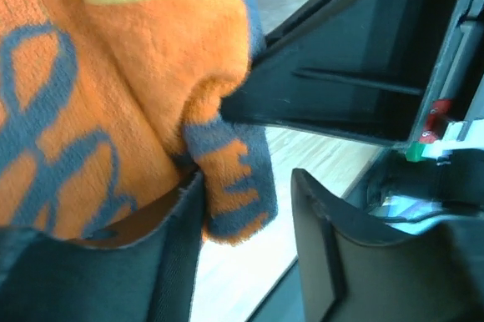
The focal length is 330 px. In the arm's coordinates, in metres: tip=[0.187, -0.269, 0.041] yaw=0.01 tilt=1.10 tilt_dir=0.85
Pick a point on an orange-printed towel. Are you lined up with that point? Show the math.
Orange-printed towel: pixel (121, 41)
Where the gripper would land if it went straight down: (251, 172)
Gap right in the picture ≈ -0.054 m
Gap up in the picture ≈ 0.054 m
Picture right, in the arm's axes = (cos(yaw), sin(yaw)) = (cos(0.01), sin(0.01)) = (1.000, 0.010)
Picture up, in the arm's axes = (-sin(yaw), cos(yaw)) = (-0.010, 1.000)
Move = gap right * picture right + gap up * picture up = -0.054 * (1.000, 0.010) + 0.054 * (-0.010, 1.000) = (-0.055, 0.053) m
Goal = tip + move = (0.187, -0.269) + (-0.055, 0.053) = (0.132, -0.216) m
Distance to move = sqrt((-0.055)^2 + 0.053^2) = 0.076 m
Lined up (within 0.02 m)? 0.076 >= 0.02, so no
